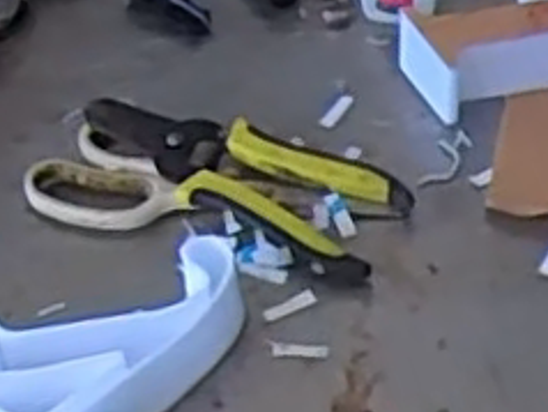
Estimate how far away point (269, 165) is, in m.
0.662
